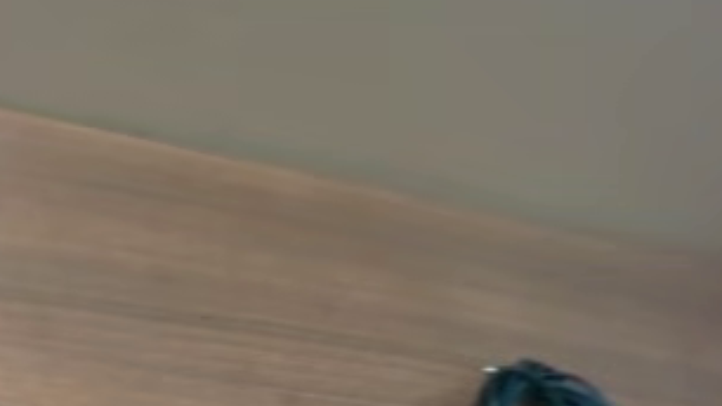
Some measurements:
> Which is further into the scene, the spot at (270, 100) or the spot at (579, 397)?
the spot at (270, 100)
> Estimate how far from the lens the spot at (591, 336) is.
53.8 centimeters
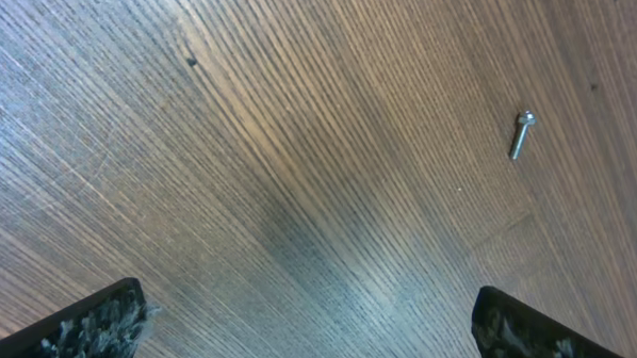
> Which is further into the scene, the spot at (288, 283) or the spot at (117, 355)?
the spot at (288, 283)
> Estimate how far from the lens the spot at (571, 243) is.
19.8 centimeters
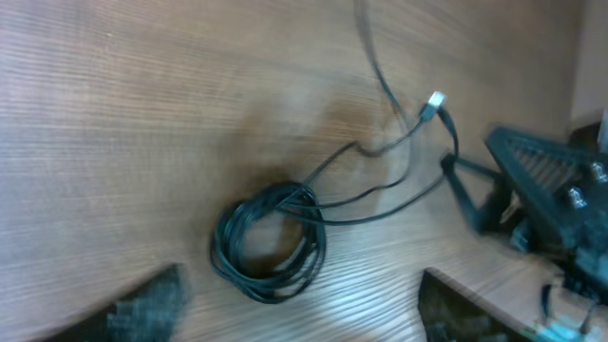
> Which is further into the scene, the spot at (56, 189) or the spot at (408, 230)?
the spot at (408, 230)
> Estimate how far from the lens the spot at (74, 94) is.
17.2 centimeters
